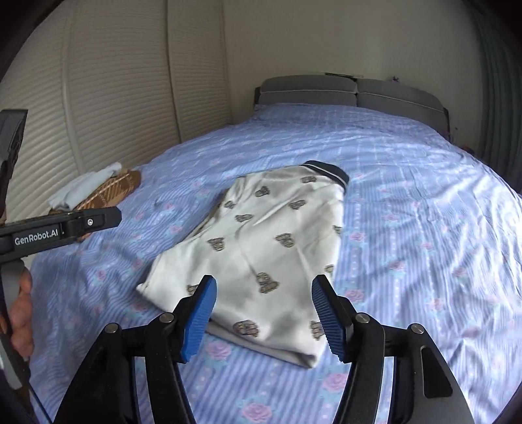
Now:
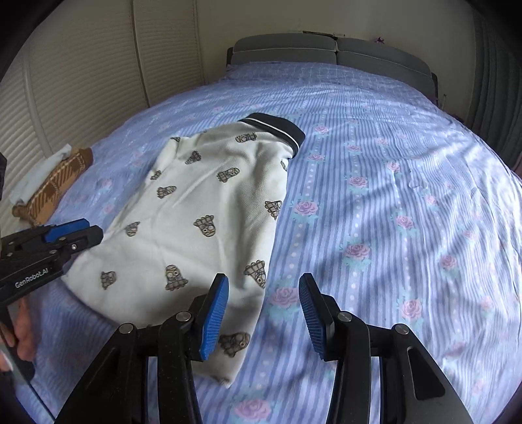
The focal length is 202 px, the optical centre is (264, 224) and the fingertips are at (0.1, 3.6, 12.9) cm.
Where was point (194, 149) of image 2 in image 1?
[262, 185]
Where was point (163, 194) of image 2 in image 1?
[242, 219]
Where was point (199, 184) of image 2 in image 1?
[274, 213]
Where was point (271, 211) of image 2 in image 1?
[338, 233]
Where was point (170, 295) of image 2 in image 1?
[263, 297]
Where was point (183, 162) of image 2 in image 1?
[253, 194]
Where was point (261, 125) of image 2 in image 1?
[319, 170]
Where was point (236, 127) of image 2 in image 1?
[300, 171]
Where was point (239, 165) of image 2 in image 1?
[306, 198]
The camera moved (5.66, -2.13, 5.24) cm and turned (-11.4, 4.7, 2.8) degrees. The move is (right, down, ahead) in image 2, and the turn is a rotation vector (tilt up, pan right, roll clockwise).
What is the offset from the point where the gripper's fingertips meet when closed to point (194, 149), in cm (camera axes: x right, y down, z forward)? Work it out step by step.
In image 1: (262, 185)
Lens distortion: too large to triangulate
Depth by eye ≈ 22.3 cm
Right of the camera ≈ -8.5 cm
Down from the camera ≈ -9.2 cm
Offset = (right, down, depth) - fingertips = (-8.5, -9.2, 22.3) - (0.1, 3.6, 12.9) = (-8.6, -12.8, 9.4) cm
Between the fingers? no
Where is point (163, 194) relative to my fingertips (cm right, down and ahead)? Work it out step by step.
In image 1: (242, 219)
Lens distortion: too large to triangulate
Depth by eye ≈ 19.1 cm
Right of the camera ≈ -10.5 cm
Down from the camera ≈ -3.1 cm
Offset = (right, down, depth) - fingertips = (-10.5, -3.1, 19.1) - (0.1, 3.6, 12.9) = (-10.6, -6.7, 6.2) cm
Between the fingers? no
